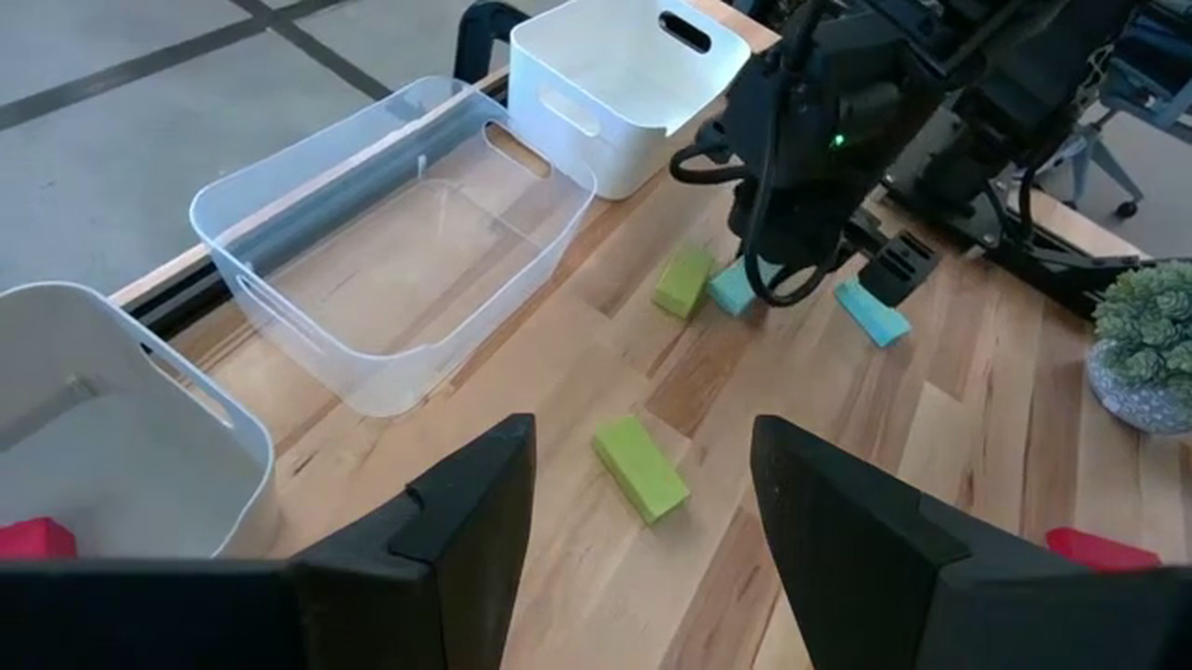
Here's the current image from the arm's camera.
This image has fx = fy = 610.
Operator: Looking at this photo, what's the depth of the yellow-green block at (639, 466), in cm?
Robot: 34.6 centimetres.
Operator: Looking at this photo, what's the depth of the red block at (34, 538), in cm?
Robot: 24.4 centimetres.
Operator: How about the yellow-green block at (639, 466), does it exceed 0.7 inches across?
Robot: yes
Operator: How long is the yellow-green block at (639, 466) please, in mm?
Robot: close to 60 millimetres
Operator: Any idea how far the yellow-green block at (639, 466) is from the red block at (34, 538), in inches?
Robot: Straight line: 10.8 inches.
